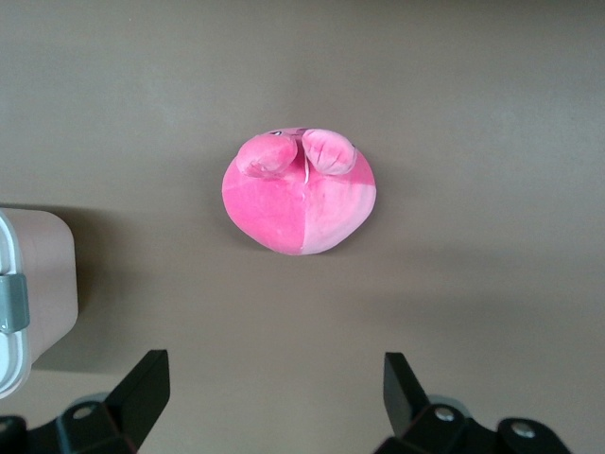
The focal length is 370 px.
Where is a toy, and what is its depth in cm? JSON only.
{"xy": [298, 203], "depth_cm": 37.5}
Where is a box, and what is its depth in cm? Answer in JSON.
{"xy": [43, 284], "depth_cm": 45.6}
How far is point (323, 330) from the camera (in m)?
0.56
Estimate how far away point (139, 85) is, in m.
0.50
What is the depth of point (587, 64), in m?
0.48
